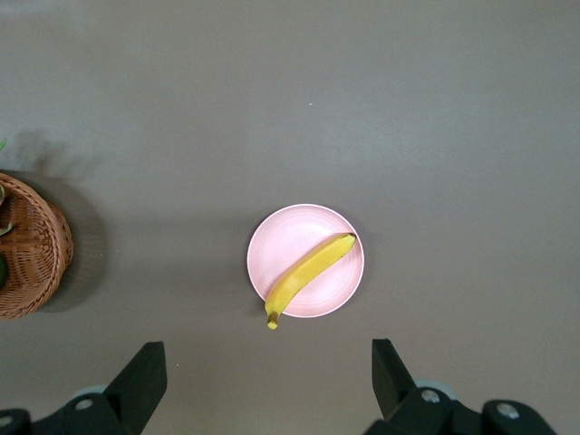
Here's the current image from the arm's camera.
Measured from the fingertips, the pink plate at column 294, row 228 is 0.44 m away.
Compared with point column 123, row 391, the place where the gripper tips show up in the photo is higher.
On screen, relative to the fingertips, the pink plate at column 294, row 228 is higher.
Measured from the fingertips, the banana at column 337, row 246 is 0.41 m away.
